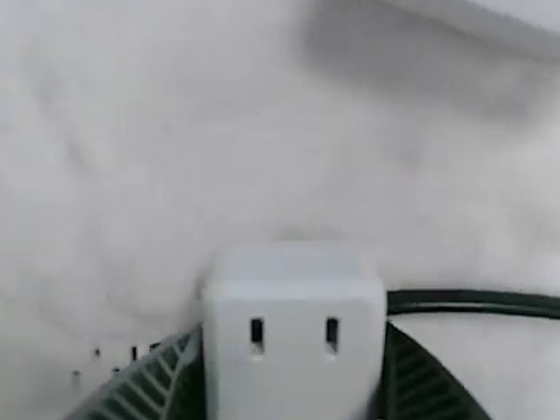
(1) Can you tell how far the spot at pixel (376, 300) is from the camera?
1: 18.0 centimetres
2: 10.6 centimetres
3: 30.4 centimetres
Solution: 2
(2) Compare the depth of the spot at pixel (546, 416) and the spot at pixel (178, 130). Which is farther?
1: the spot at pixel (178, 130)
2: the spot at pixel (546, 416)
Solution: 2
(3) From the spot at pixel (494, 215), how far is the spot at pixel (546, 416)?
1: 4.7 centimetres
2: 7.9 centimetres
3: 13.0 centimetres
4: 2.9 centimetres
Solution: 1
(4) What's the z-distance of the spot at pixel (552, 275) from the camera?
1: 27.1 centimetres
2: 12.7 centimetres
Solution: 2
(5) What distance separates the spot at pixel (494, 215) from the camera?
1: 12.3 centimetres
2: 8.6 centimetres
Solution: 1
